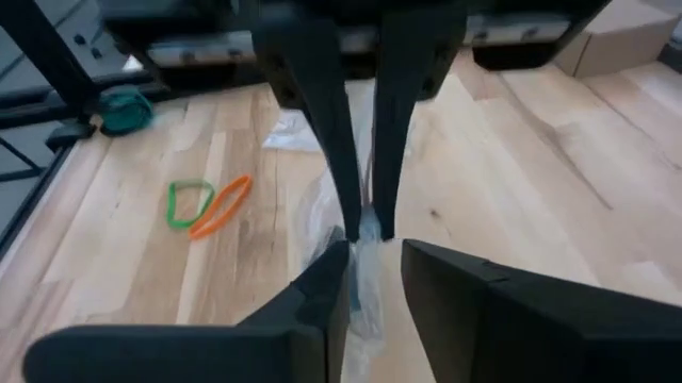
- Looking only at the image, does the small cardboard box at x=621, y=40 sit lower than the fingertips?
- No.
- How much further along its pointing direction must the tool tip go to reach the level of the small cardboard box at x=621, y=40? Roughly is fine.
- 316 millimetres.
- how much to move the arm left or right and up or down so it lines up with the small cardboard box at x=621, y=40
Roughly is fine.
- 297 millimetres to the right, 80 millimetres up.
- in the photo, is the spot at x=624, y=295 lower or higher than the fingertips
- Lower.
